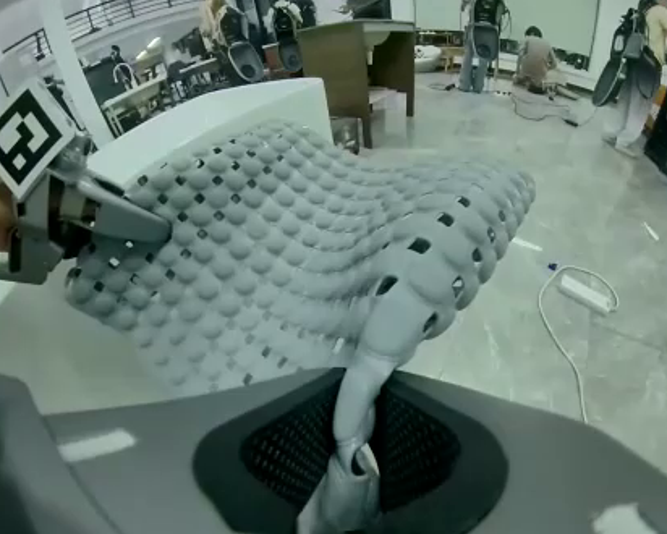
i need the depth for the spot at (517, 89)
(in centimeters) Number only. 223.4
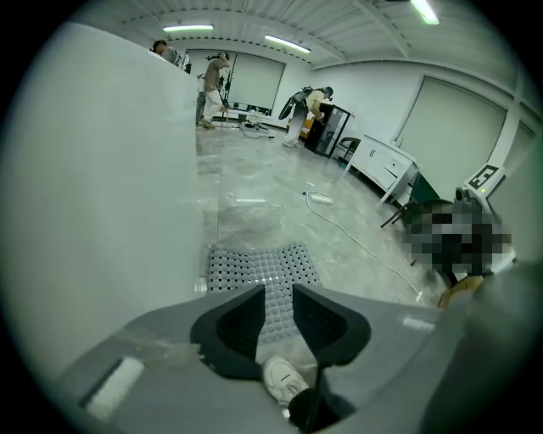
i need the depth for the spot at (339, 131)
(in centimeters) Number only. 209.4
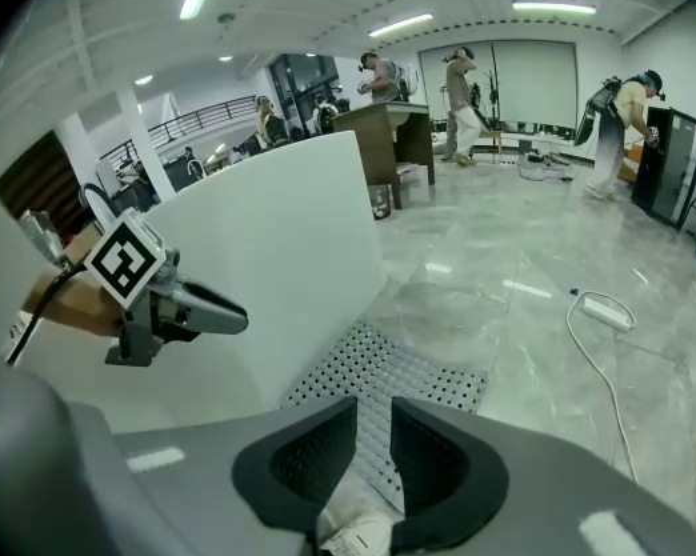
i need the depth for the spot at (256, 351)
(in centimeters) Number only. 44.3
